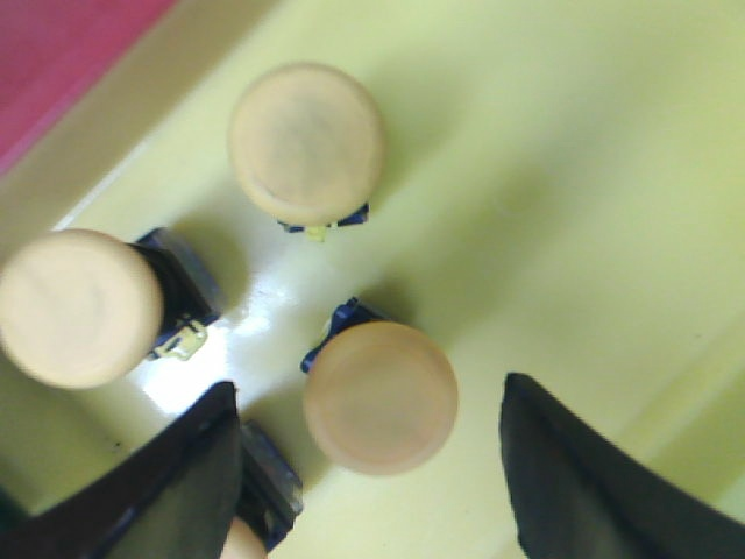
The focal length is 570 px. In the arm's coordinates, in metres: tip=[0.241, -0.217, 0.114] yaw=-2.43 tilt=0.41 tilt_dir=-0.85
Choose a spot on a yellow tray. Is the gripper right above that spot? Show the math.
Yellow tray: pixel (554, 230)
Spot straight below the gripper: (382, 397)
Offset right in the picture ~ 0.066 m
Offset up in the picture ~ 0.049 m
Picture right, in the arm's axes = (cos(yaw), sin(yaw)) = (cos(-2.43), sin(-2.43)) = (-0.757, -0.653)
Picture up, in the arm's axes = (-sin(yaw), cos(yaw)) = (0.653, -0.757)
Move = offset right * picture right + offset up * picture up = 0.066 * (-0.757, -0.653) + 0.049 * (0.653, -0.757) = (-0.018, -0.080) m
Goal = tip + move = (0.241, -0.217) + (-0.018, -0.080) = (0.223, -0.297) m
Distance to move = sqrt((-0.018)**2 + (-0.080)**2) = 0.082 m
Lined up (within 0.02 m)? 0.082 >= 0.02, so no
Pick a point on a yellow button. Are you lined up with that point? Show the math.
Yellow button: pixel (82, 297)
Spot straight below the gripper: (382, 397)
Offset right in the picture ~ -0.071 m
Offset up in the picture ~ 0.027 m
Picture right, in the arm's axes = (cos(yaw), sin(yaw)) = (cos(-2.43), sin(-2.43)) = (-0.757, -0.653)
Picture up, in the arm's axes = (-sin(yaw), cos(yaw)) = (0.653, -0.757)
Move = offset right * picture right + offset up * picture up = -0.071 * (-0.757, -0.653) + 0.027 * (0.653, -0.757) = (0.071, 0.026) m
Goal = tip + move = (0.241, -0.217) + (0.071, 0.026) = (0.312, -0.191) m
Distance to move = sqrt(0.071**2 + 0.026**2) = 0.076 m
Lined up (within 0.02 m)? 0.076 >= 0.02, so no
